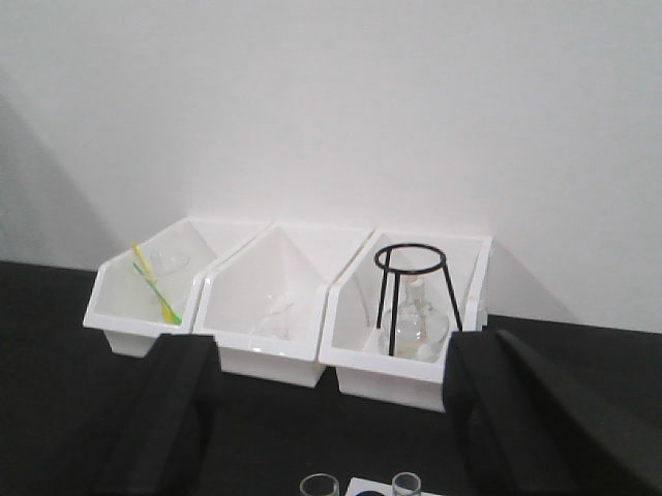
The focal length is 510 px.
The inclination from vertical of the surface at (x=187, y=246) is 15°.
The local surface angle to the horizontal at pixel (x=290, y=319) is 4°.
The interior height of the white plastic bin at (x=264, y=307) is 0.106 meters.
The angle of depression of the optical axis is 22°.
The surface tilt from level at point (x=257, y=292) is 87°.
